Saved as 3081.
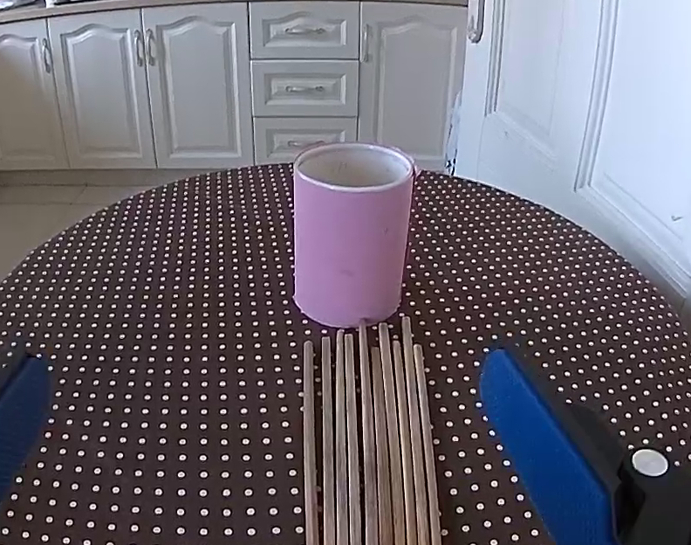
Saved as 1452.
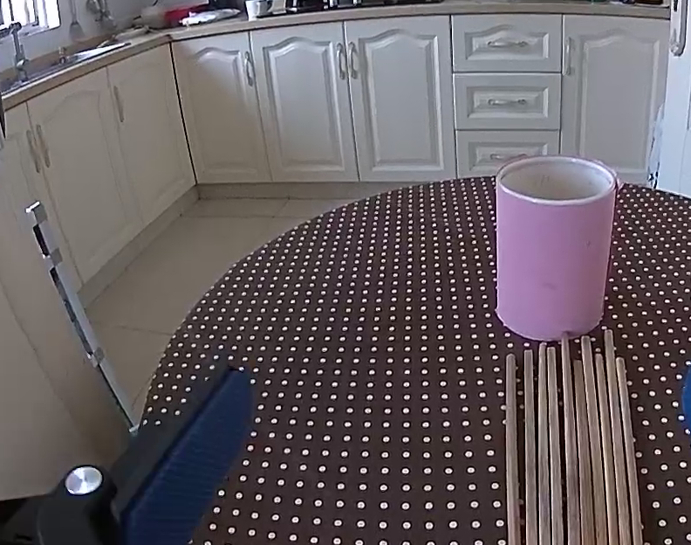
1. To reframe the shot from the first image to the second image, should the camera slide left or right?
Left.
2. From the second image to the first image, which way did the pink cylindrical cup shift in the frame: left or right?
Left.
